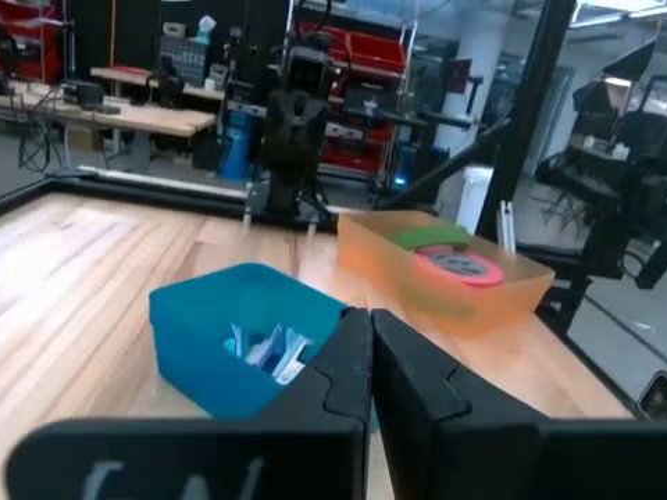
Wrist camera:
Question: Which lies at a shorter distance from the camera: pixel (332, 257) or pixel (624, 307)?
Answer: Pixel (332, 257).

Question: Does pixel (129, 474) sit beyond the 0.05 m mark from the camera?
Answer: No.

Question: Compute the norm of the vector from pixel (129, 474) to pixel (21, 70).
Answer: 2.92 m.

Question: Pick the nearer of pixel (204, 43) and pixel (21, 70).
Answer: Pixel (21, 70).

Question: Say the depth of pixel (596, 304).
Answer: 2.92 m.

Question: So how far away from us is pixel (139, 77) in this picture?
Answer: 3.95 m.

